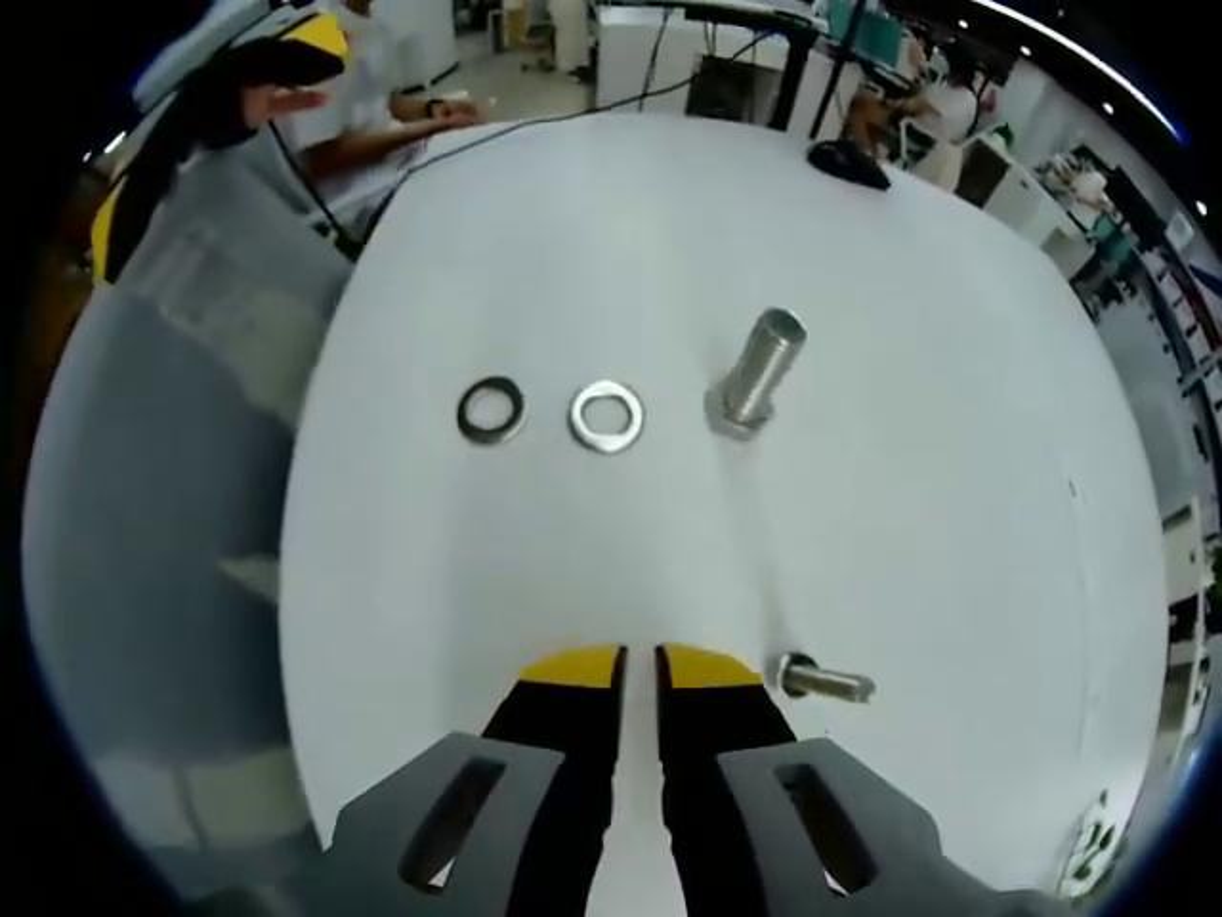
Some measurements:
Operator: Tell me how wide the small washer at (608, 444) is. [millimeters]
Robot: 33 millimeters
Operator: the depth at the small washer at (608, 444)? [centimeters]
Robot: 18.0 centimeters
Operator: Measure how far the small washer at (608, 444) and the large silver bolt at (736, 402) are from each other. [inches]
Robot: 2.3 inches
